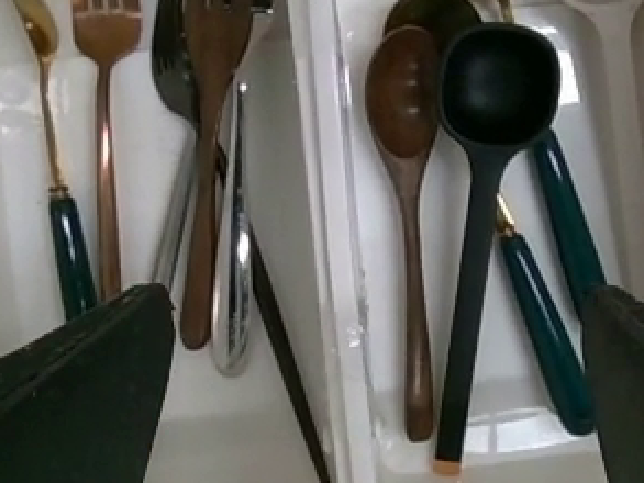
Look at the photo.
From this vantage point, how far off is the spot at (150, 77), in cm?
~34.3 cm
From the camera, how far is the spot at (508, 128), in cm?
~30.9 cm
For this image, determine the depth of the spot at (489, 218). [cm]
~31.3 cm
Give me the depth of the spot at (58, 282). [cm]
~35.0 cm
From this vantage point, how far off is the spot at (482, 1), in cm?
~33.3 cm
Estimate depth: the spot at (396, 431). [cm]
~34.7 cm
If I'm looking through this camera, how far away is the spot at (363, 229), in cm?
~34.0 cm
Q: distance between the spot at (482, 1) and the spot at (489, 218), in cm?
~8.9 cm
